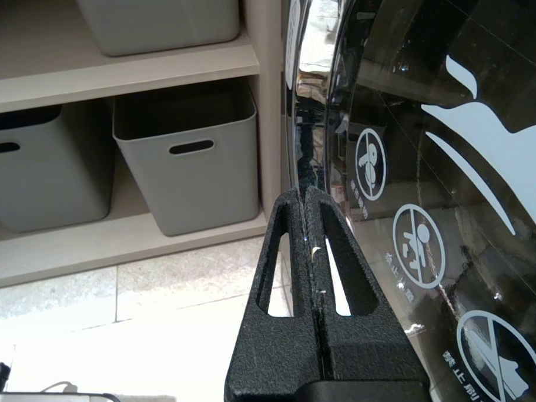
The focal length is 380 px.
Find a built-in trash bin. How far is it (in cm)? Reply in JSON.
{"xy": [198, 116], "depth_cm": 87.9}
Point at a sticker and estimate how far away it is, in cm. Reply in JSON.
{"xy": [418, 235], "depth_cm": 23.5}
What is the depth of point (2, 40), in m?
0.664
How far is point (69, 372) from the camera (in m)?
0.732
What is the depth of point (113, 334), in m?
0.778
